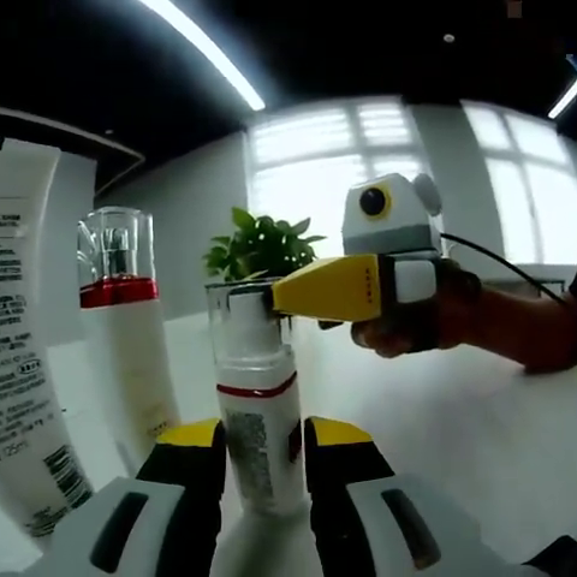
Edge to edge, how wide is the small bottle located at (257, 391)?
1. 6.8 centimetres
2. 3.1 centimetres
2. 3.1 centimetres
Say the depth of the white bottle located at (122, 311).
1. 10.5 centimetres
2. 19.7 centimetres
1. 10.5 centimetres
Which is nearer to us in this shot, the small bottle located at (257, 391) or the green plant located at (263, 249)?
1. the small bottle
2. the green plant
1. the small bottle
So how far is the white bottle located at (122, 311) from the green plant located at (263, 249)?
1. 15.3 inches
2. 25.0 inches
2. 25.0 inches
